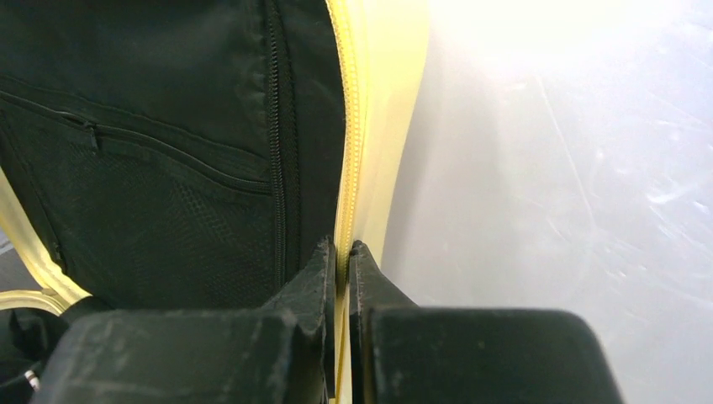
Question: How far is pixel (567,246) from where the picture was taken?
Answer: 9.1 inches

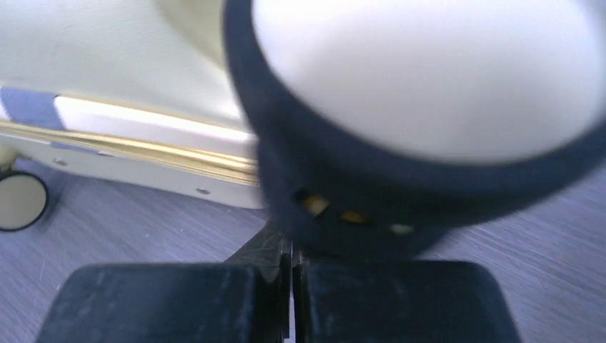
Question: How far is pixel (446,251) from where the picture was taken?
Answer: 9.8 inches

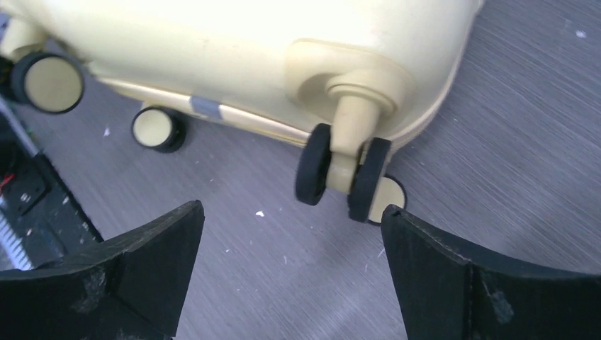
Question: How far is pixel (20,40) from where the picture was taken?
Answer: 9.9 inches

